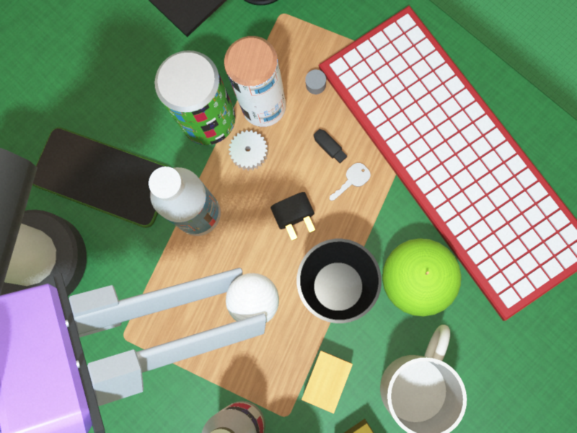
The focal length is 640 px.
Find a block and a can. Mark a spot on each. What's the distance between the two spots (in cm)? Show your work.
Block: at (327, 382), depth: about 67.4 cm
Can: at (256, 80), depth: about 63.2 cm
Difference across the image: about 31.5 cm
Depth difference = 67.4 - 63.2 = 4.2 cm
Distance = sqrt(difference across the image^2 + depth difference^2) = sqrt(31.5^2 + 4.2^2) = 31.8 cm
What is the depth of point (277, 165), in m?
0.753
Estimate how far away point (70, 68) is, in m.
0.794
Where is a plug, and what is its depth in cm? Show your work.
Location: (293, 213)
Opposite edges: (277, 224), (312, 209)
Size in pixels = sqrt((312 - 277)^2 + (224 - 209)^2) = 38 px
Physical size: about 4.3 cm
Distance from the camera = focal length * physical size / size in pixels = 640 * 4.3 / 38 = 72.4 cm
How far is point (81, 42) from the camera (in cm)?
80.0
